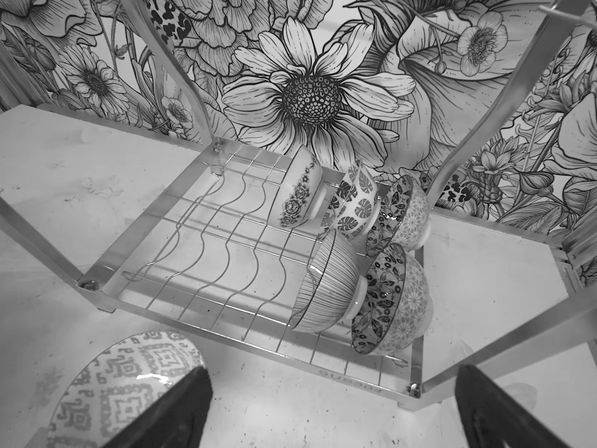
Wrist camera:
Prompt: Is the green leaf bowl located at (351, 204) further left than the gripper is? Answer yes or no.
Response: no

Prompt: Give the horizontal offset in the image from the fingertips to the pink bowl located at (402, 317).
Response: right by 6.2 cm

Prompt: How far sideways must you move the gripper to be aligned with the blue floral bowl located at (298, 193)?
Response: left by 4.1 cm

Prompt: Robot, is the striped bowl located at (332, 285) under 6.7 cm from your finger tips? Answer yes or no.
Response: no

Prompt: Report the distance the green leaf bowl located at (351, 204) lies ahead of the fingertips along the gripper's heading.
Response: around 22.7 cm

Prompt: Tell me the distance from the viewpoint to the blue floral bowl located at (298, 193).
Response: around 31.5 cm

